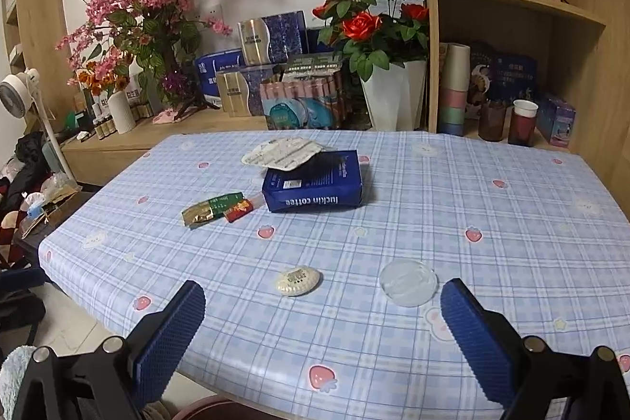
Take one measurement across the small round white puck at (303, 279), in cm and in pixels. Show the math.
Physical size ≈ 5.6 cm
Opposite edges: (276, 289), (321, 274)
Size in pixels = √((321 − 276)² + (289 − 274)²) = 47 px
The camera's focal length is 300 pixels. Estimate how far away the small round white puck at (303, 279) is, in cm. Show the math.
Distance from the camera = focal length × physical size / size in pixels = 300 × 5.6 / 47 = 35.7 cm
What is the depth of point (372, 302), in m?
0.311
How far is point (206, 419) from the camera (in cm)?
35.3
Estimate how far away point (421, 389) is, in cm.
22.1
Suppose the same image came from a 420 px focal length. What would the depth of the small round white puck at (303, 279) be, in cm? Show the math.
Distance from the camera = focal length × physical size / size in pixels = 420 × 5.6 / 47 = 50.0 cm
